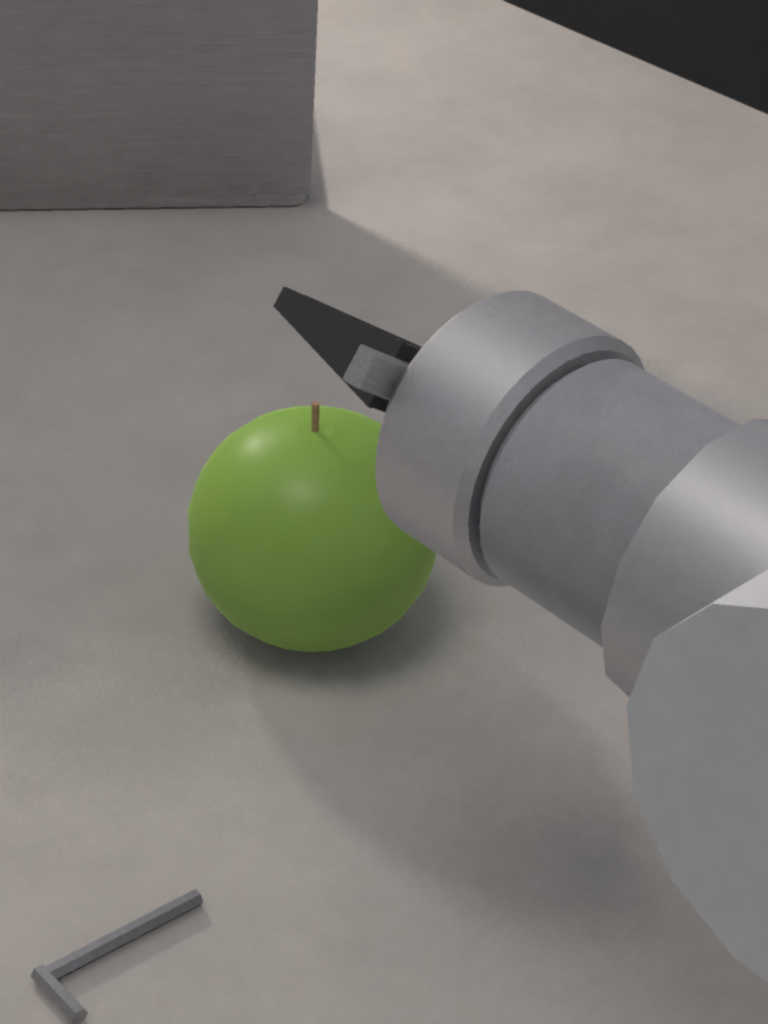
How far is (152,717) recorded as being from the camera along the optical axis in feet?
2.448

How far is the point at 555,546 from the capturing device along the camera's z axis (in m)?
0.534

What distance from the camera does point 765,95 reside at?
1.251 metres

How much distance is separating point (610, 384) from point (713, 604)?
3.64 inches

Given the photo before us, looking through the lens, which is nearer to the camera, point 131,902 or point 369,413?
point 131,902

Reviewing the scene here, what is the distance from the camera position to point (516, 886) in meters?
0.687

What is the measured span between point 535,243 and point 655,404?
0.492 m

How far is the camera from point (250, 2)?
3.121 feet

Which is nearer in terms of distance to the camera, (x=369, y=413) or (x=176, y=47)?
(x=369, y=413)

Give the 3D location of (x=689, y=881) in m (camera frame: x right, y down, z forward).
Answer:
(0.066, 0.080, 0.505)

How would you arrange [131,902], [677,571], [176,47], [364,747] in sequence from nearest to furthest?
[677,571] < [131,902] < [364,747] < [176,47]

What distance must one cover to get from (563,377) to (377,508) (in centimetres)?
19.3

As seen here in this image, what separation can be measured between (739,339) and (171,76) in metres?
0.262

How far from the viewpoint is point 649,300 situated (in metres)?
0.982

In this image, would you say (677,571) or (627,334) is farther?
(627,334)

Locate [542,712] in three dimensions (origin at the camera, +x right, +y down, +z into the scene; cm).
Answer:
(5.1, 6.5, 75.4)

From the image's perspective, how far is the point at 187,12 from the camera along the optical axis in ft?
3.125

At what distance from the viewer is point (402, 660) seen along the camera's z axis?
0.775 metres

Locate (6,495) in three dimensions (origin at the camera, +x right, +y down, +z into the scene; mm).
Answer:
(-137, -6, 848)

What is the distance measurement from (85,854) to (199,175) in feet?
1.357

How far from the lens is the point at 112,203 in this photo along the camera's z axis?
1.032m

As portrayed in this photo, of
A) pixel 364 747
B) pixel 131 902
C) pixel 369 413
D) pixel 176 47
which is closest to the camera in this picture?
pixel 131 902

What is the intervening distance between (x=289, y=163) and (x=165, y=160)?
5.4 centimetres
